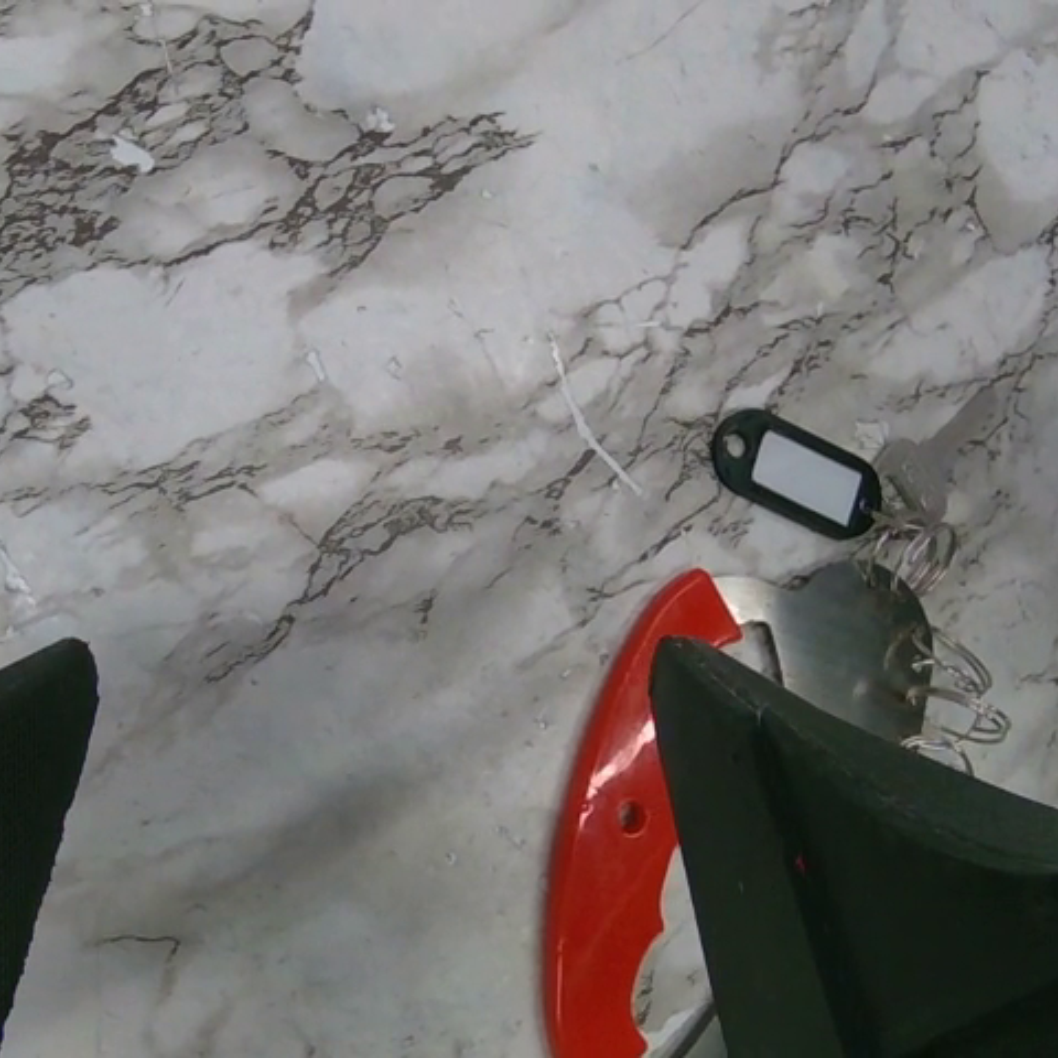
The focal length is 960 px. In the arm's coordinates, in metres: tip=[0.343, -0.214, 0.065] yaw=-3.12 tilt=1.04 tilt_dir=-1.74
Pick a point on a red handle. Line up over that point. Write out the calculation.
Red handle: at (611, 849)
Going straight down, the gripper lands at: (304, 662)
Offset right in the picture ≈ 0.069 m
Offset up in the picture ≈ -0.042 m
Picture right, in the arm's axes = (cos(yaw), sin(yaw)) = (cos(-3.12), sin(-3.12)) = (-1.000, -0.022)
Picture up, in the arm's axes = (-sin(yaw), cos(yaw)) = (0.022, -1.000)
Move = offset right · picture right + offset up · picture up = 0.069 · (-1.000, -0.022) + (-0.042) · (0.022, -1.000) = (-0.070, 0.040) m
Target = tip + move = (0.343, -0.214) + (-0.070, 0.040) = (0.273, -0.174) m
Distance to move = √((-0.070)² + 0.040²) = 0.081 m
Lined up before the move (within 0.02 m)? 0.081 ≥ 0.02, so no
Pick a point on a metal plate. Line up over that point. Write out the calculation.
Metal plate: at (840, 631)
Going straight down, the gripper lands at: (304, 662)
Offset right in the picture ≈ 0.135 m
Offset up in the picture ≈ 0.007 m
Picture right, in the arm's axes = (cos(yaw), sin(yaw)) = (cos(-3.12), sin(-3.12)) = (-1.000, -0.022)
Picture up, in the arm's axes = (-sin(yaw), cos(yaw)) = (0.022, -1.000)
Move = offset right · picture right + offset up · picture up = 0.135 · (-1.000, -0.022) + 0.007 · (0.022, -1.000) = (-0.135, -0.010) m
Target = tip + move = (0.343, -0.214) + (-0.135, -0.010) = (0.208, -0.224) m
Distance to move = √((-0.135)² + (-0.010)²) = 0.135 m
Lined up before the move (within 0.02 m)? 0.135 ≥ 0.02, so no
